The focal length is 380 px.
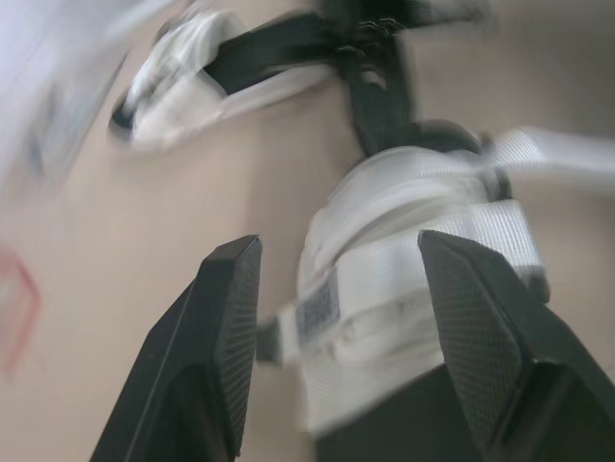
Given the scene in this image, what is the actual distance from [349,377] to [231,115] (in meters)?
0.260

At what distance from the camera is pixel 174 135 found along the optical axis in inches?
13.47

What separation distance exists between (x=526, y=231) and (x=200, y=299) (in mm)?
98

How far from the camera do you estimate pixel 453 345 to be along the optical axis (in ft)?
0.275

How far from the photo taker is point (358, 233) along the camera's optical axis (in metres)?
0.134

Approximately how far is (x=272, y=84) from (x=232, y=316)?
0.261 meters

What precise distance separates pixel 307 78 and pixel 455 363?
0.244 metres

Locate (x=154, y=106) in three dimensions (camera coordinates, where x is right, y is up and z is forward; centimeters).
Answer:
(-13.2, 10.8, 33.2)

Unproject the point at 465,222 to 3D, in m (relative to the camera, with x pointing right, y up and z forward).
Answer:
(0.050, 0.003, 0.121)

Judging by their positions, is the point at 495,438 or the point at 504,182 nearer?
the point at 495,438

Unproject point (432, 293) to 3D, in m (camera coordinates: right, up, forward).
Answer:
(0.033, -0.016, 0.102)

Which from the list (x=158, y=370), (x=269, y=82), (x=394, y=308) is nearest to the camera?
(x=158, y=370)

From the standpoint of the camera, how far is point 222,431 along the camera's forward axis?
67mm

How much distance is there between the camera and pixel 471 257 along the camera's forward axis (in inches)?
2.98

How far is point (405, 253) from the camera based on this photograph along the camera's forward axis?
121 mm

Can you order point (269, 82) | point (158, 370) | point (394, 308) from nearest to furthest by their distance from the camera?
point (158, 370) → point (394, 308) → point (269, 82)

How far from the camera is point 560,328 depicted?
0.062m

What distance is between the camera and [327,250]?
0.143m

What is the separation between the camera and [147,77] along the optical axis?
0.335m

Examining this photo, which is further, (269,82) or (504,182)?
(269,82)

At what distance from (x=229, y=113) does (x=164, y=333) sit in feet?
0.943

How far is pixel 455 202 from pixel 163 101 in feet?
0.950

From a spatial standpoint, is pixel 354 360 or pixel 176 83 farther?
pixel 176 83
